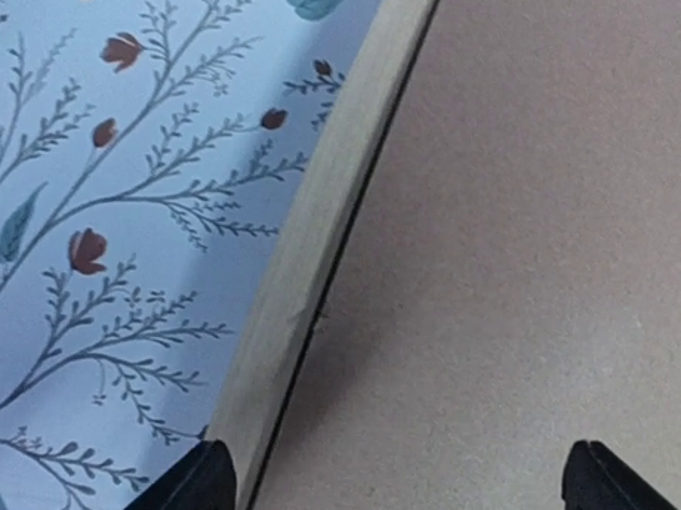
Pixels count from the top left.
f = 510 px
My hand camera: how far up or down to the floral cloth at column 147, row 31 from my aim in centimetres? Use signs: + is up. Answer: 7.9
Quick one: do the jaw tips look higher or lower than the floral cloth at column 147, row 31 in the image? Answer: lower
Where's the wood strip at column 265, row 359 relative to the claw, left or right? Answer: left
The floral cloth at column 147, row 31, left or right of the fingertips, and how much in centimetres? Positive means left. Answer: 9.5
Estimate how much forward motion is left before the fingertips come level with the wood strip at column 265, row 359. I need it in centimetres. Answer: 5.4
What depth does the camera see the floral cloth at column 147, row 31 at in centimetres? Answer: 16.5
